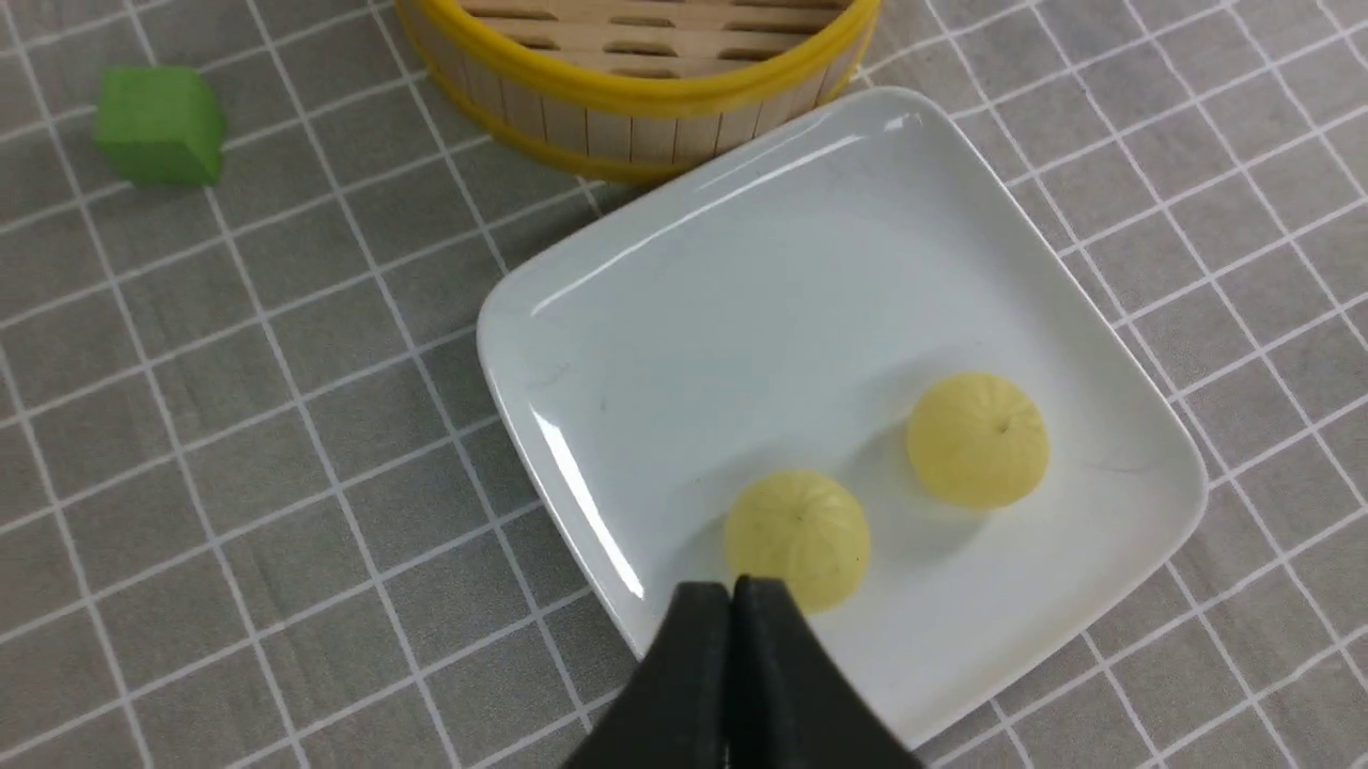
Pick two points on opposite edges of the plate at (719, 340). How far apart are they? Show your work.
True span: about 24.3 cm
Edge pixels: (671, 184), (1005, 684)
Apparent span = sqrt((1005 - 671)^2 + (684 - 184)^2) = 601 px
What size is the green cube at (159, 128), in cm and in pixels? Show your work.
True span: about 4.7 cm
Edge pixels: (159, 67), (159, 184)
Apparent span = 184 - 67 = 117 px
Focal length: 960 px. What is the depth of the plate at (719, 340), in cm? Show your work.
Distance = focal length * true span / apparent span = 960 * 24.3 / 601 = 38.8 cm
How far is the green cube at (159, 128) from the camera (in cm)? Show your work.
Distance = focal length * true span / apparent span = 960 * 4.7 / 117 = 38.6 cm
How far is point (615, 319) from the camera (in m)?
0.404
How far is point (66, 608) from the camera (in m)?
0.360
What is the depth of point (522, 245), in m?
0.420
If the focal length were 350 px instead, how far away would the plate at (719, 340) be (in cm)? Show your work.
Distance = focal length * true span / apparent span = 350 * 24.3 / 601 = 14.2 cm
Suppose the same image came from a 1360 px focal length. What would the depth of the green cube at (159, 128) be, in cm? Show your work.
Distance = focal length * true span / apparent span = 1360 * 4.7 / 117 = 54.6 cm
